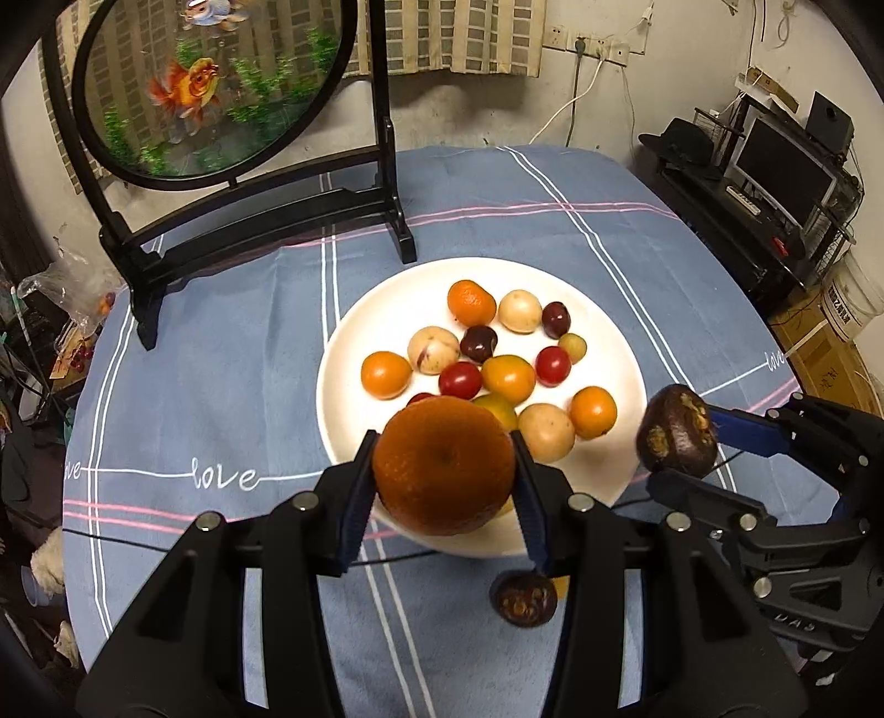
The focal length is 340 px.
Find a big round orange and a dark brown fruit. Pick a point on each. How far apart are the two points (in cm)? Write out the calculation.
Big round orange: pixel (443, 459), depth ≈ 8.9 cm
Dark brown fruit: pixel (677, 432), depth ≈ 10.7 cm
Offset across the image ≈ 9.2 cm
Depth offset = 10.7 − 8.9 = 1.8 cm
Distance = √(offset across the image² + depth offset²) = √(9.2² + 1.8²) = 9.4 cm
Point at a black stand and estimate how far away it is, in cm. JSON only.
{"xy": [332, 202], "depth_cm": 34.7}
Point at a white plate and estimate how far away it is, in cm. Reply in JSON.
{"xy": [406, 302], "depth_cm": 29.6}
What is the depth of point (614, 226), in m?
0.38
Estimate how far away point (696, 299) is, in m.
0.32
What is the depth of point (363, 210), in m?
0.37
